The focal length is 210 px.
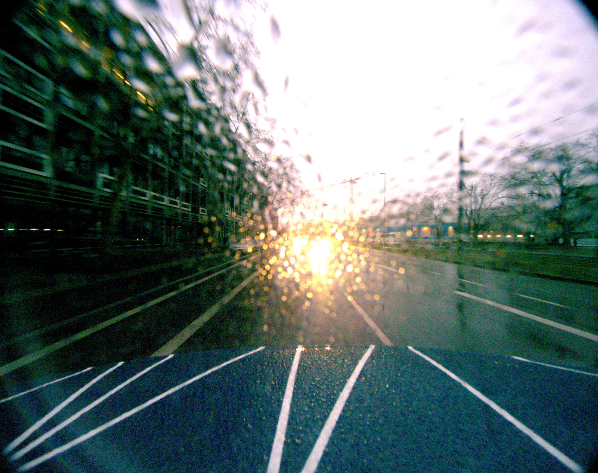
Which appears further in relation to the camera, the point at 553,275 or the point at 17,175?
the point at 17,175

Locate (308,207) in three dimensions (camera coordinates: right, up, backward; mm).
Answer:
(1792, 5491, -41665)

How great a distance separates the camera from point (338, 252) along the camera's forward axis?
2353cm

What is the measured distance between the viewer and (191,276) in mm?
9412

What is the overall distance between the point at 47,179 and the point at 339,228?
4348 centimetres

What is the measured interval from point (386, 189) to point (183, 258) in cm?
2117

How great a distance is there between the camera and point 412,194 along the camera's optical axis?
791 inches

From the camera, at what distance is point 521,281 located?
831 centimetres

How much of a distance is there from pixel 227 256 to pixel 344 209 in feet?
106

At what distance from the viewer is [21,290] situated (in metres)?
5.90

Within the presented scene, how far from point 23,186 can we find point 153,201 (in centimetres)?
846

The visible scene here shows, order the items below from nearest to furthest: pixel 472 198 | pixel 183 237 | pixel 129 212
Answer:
1. pixel 129 212
2. pixel 183 237
3. pixel 472 198

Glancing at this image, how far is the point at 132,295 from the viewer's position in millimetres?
6454

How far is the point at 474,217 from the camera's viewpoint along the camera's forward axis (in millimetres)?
45571

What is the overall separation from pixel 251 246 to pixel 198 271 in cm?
1037

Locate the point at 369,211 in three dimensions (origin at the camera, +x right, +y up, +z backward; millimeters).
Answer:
(10400, 3708, -31508)

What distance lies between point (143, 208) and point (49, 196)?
8.36m

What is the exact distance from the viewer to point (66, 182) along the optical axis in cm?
1327

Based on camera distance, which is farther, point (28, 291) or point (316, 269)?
point (316, 269)

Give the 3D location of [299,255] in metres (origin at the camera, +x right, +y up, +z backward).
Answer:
(0.02, -1.83, -20.73)

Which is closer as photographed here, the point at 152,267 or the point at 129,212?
the point at 152,267

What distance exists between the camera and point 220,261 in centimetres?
1484

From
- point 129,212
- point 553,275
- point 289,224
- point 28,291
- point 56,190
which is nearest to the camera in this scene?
point 28,291
